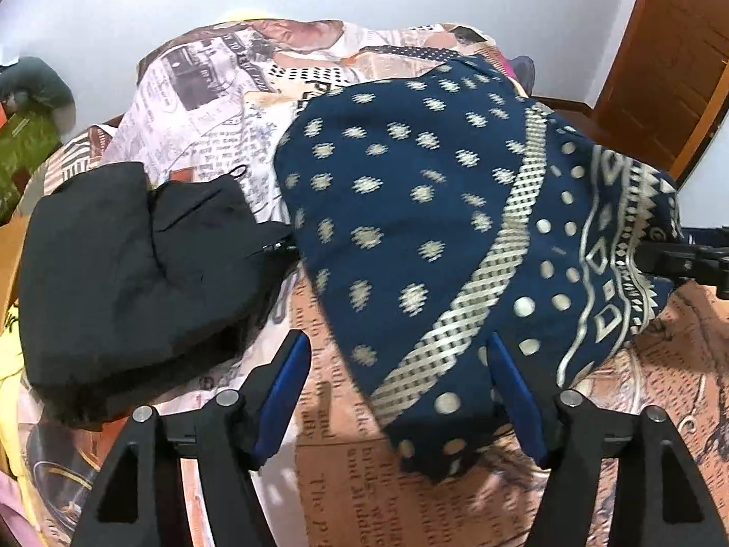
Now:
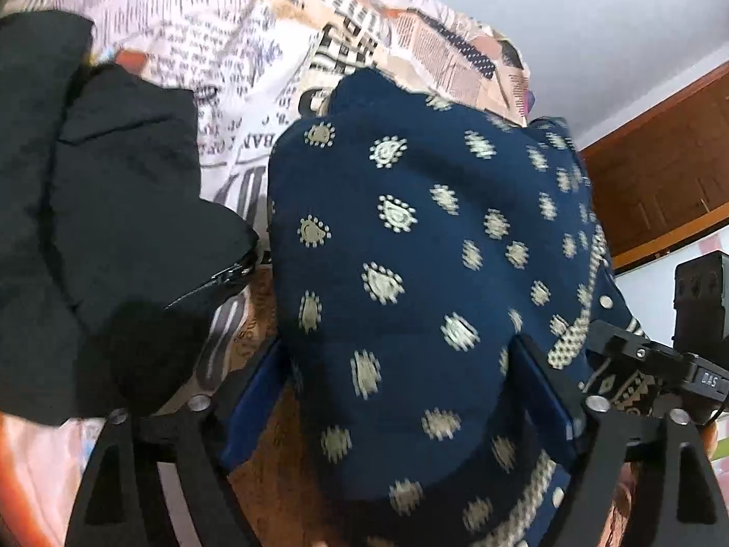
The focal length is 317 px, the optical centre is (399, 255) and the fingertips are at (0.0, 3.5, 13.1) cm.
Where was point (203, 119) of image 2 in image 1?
[245, 187]
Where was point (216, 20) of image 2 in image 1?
[225, 128]
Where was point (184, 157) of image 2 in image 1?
[238, 209]
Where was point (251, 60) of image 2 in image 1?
[259, 139]
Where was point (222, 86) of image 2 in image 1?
[249, 163]
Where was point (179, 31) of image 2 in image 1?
[204, 145]
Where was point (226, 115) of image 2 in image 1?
[258, 177]
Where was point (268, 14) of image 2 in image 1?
[256, 108]
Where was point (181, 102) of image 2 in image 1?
[224, 181]
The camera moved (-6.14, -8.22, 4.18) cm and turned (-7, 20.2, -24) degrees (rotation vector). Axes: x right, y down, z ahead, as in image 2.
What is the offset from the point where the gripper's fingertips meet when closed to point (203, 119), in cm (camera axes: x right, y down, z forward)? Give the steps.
Same point in image 1: (245, 187)
Lens distortion: significant, but it mostly cancels in the depth
Without the rotation = (245, 187) rotated by (7, -20.2, 24) degrees = (130, 16)
Parallax in y = 16 - 119 = -103 px
Pixels from centre = 16 - 255 = -239 px
Depth = (focal length * move down - pixels from centre * move ahead) / parallax = (317 * (-8.22) - (-239) * 4.18) / (-103) = (-2605.74 - (-999.02)) / (-103) = -1606.72 / (-103) = 15.6 cm
Right of the camera ≈ -12.2 cm
Down from the camera ≈ -8.4 cm
From the fingertips = (right, down, depth) - fingertips = (-12.2, -8.4, 15.6) - (0.0, 3.5, 13.1) = (-12.2, -11.9, 2.5) cm
Between the fingers? no
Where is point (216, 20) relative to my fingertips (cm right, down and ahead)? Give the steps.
Same point in image 1: (225, 128)
Lens distortion: too large to triangulate
Depth ≈ 15.9 cm
Right of the camera ≈ -13.9 cm
Down from the camera ≈ -17.7 cm
From the fingertips = (right, down, depth) - fingertips = (-13.9, -17.7, 15.9) - (0.0, 3.5, 13.1) = (-13.9, -21.2, 2.8) cm
Between the fingers? no
